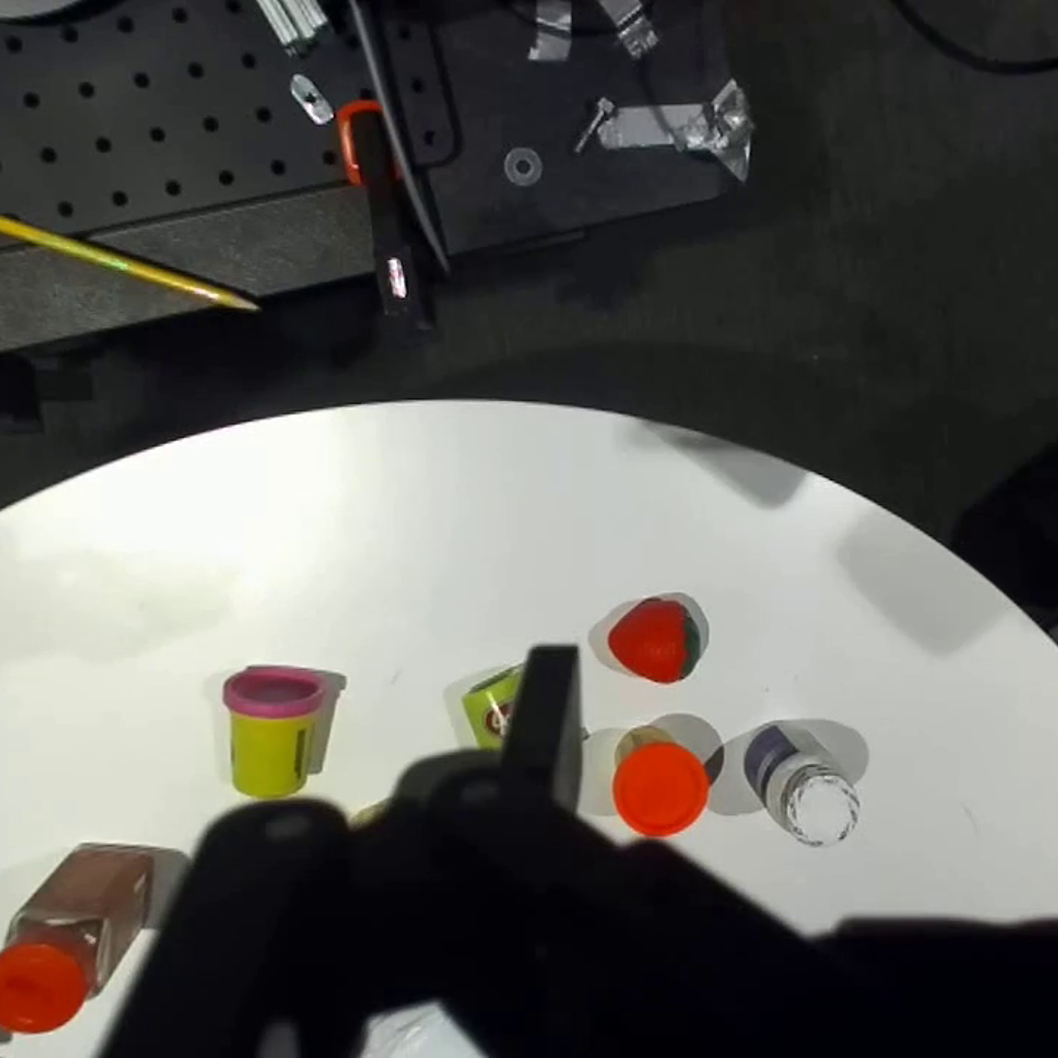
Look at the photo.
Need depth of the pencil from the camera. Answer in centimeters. 51.7
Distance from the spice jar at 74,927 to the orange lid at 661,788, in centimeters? 27.5
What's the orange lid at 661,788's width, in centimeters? 4.8
